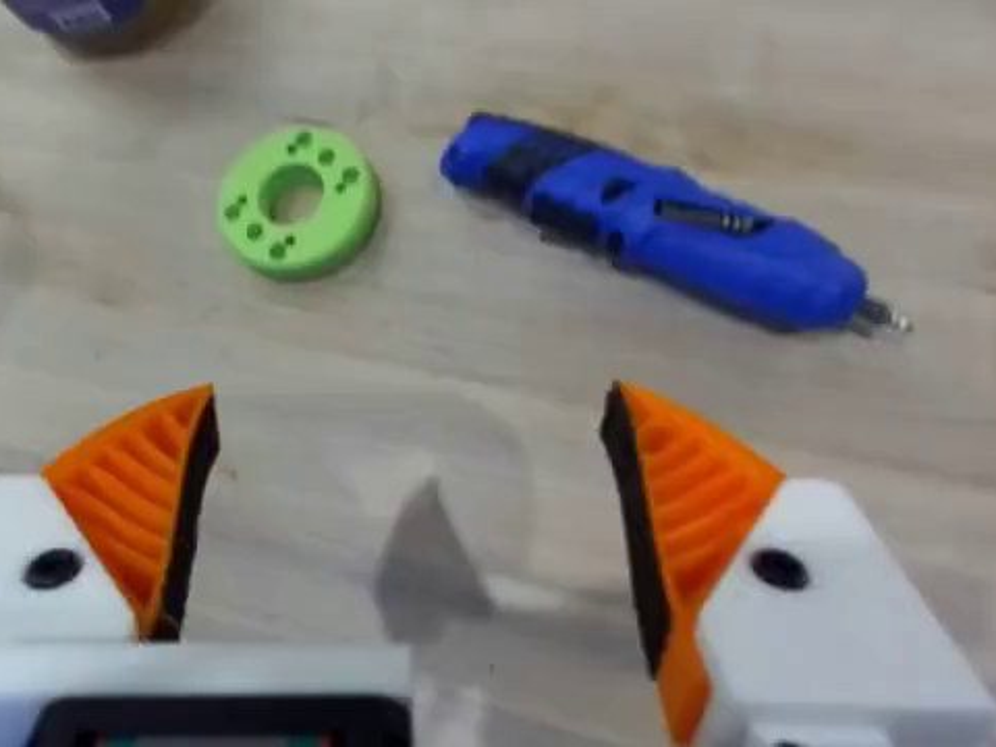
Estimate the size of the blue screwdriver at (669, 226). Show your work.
True span ~ 23.1 cm
Opposite edges: (454, 140), (909, 322)
Apparent span = sqrt((909 - 454)**2 + (322 - 140)**2) = 490 px
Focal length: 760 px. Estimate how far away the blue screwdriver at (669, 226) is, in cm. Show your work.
Depth = focal length * true span / apparent span = 760 * 23.1 / 490 = 35.8 cm
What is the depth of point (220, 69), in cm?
47.7
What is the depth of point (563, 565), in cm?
35.5
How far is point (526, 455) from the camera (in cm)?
37.2
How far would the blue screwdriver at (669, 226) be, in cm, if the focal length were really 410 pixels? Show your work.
Depth = focal length * true span / apparent span = 410 * 23.1 / 490 = 19.3 cm
